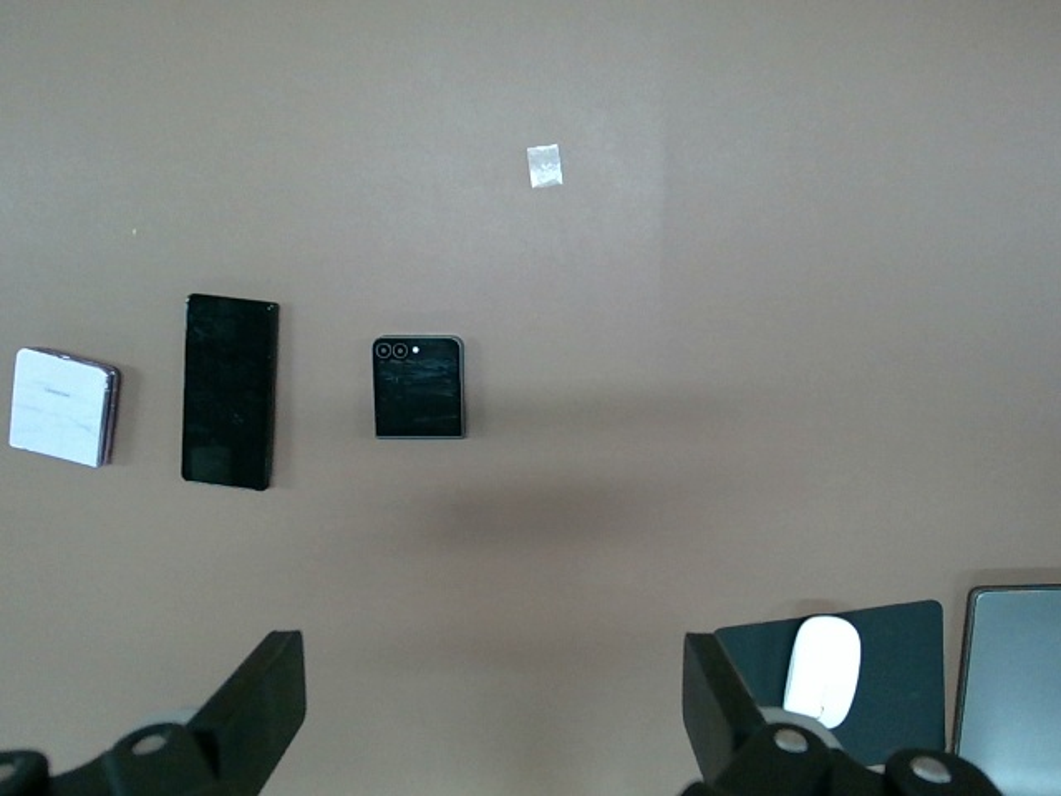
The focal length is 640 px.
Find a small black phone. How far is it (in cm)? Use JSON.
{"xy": [418, 388], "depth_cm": 52.2}
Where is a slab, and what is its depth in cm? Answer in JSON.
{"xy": [229, 392], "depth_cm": 52.2}
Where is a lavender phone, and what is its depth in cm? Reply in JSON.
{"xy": [63, 407], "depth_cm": 51.9}
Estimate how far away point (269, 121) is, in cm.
48.6
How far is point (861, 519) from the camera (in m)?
0.549
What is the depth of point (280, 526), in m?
0.554
